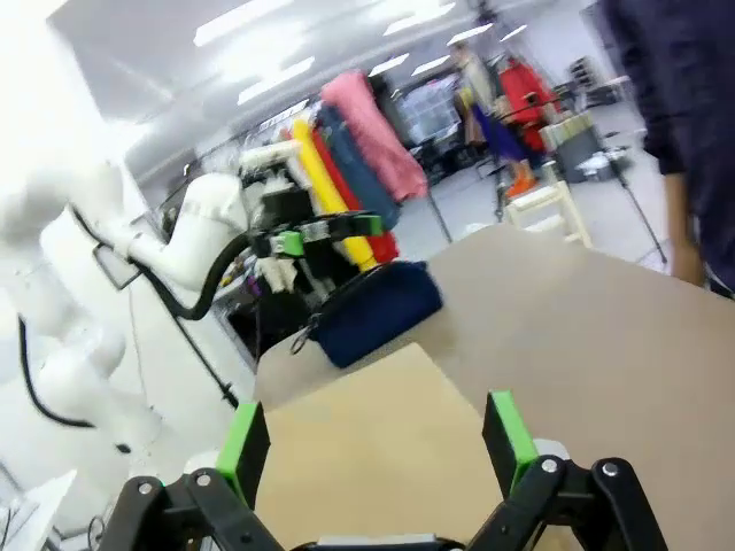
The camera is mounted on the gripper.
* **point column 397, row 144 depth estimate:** 186.8 cm
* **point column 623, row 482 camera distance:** 8.2 cm
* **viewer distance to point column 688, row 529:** 17.3 cm
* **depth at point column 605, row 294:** 44.9 cm
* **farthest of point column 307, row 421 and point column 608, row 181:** Point column 608, row 181
